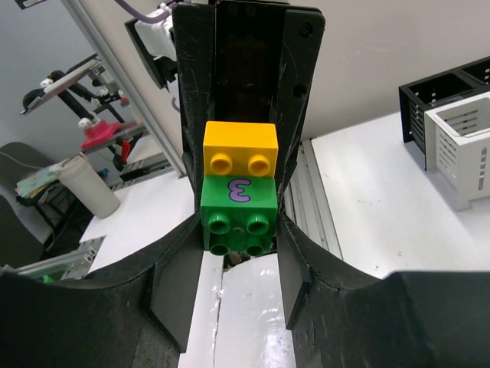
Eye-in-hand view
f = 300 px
**How far does the arm still need to advance before the fingertips are even with the yellow brick at x=239, y=149 in centimeters?**
0.9

**Estimate the distance from the camera to the green lego at x=239, y=205. Report lengths in centimeters.**
12.4

